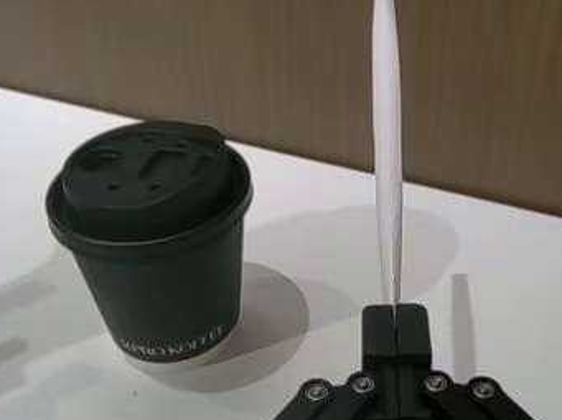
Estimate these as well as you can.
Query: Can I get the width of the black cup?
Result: Approximately 8.1 centimetres
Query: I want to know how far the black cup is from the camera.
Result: Approximately 26.1 centimetres
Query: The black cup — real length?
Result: Approximately 11.3 centimetres
